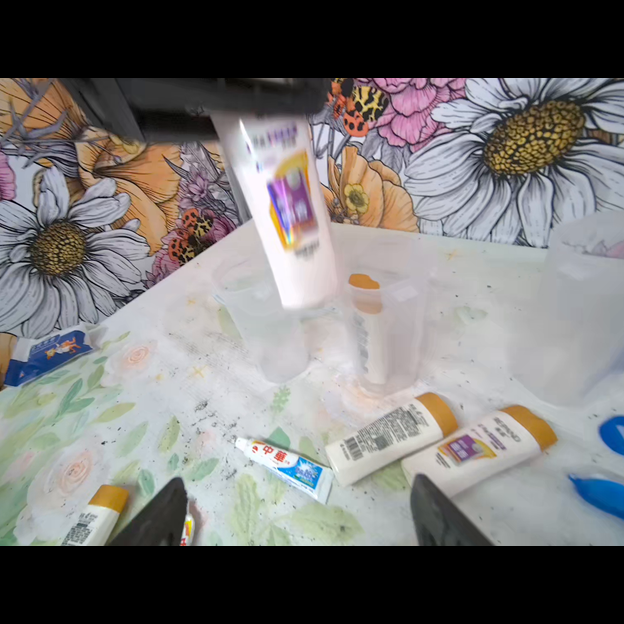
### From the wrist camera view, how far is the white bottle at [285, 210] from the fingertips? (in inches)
About 4.3 inches

